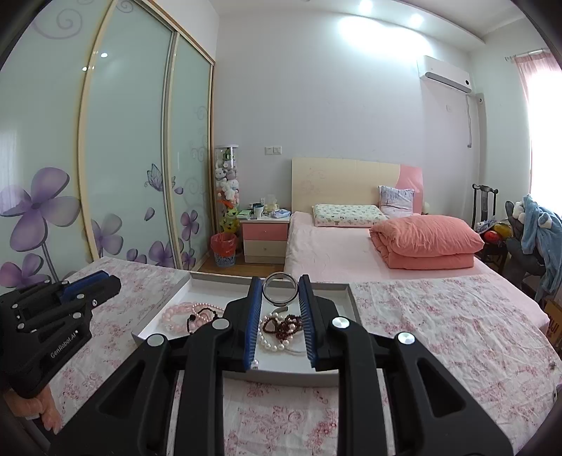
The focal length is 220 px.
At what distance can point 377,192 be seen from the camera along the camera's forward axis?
2113 mm

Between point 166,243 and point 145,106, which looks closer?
point 145,106

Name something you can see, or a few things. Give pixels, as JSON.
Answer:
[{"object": "silver ring", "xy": [280, 288]}]

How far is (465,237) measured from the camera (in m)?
0.95

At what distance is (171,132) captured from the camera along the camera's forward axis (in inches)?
55.53

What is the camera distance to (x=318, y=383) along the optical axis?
0.20 metres

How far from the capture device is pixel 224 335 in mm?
70

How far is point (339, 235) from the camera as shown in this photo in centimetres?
162.7

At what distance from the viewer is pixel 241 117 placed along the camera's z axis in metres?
2.11

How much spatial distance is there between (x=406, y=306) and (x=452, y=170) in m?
2.69

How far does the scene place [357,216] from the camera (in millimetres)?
1802

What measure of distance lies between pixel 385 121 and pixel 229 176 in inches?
70.88

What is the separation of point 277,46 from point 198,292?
2.62 m

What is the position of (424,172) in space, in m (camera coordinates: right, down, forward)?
(1.690, -0.647, 2.082)

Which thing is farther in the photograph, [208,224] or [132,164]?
[208,224]

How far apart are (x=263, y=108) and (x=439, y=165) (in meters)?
2.17

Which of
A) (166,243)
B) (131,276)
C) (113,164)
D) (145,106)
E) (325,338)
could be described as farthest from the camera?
(166,243)

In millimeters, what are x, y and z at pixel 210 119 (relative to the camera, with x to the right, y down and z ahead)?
(-770, -1193, 2078)
